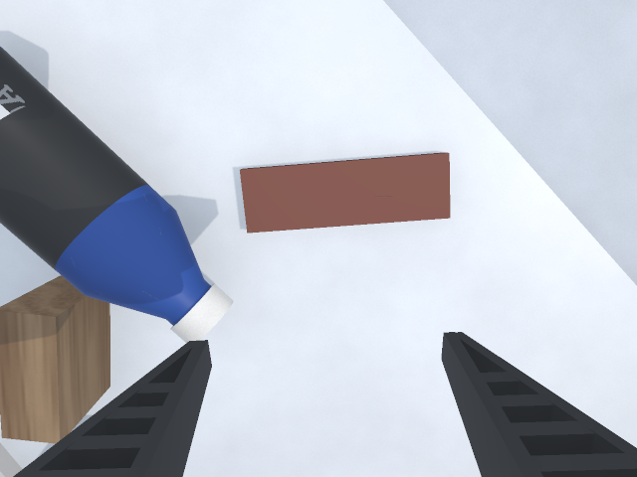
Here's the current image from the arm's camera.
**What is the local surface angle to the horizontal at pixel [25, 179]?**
12°

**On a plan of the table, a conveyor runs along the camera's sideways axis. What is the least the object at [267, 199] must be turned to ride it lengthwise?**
5°

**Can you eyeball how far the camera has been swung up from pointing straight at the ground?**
13°

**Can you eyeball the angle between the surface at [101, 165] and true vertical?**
23°

